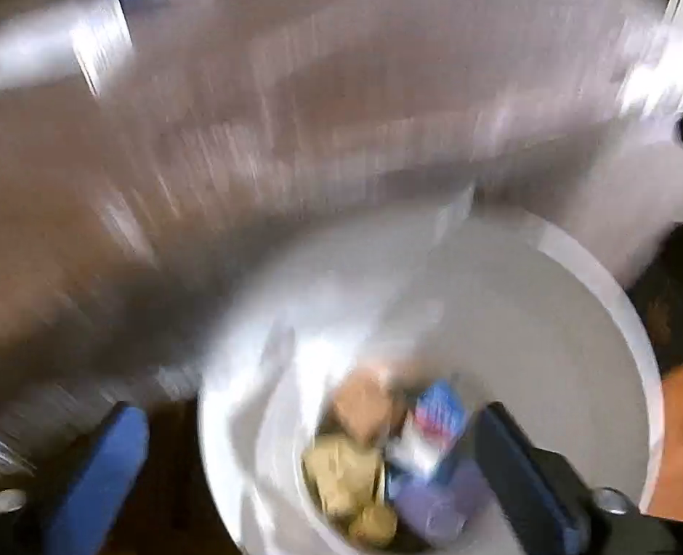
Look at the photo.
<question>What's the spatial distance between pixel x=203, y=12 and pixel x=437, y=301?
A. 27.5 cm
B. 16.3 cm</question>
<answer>A</answer>
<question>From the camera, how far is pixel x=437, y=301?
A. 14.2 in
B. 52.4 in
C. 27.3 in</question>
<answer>A</answer>
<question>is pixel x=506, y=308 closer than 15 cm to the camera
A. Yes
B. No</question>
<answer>B</answer>
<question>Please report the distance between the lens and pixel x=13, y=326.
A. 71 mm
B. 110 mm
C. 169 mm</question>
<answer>B</answer>
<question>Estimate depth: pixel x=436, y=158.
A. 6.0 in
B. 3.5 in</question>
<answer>A</answer>
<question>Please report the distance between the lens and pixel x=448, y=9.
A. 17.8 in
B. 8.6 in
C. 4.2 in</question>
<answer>B</answer>
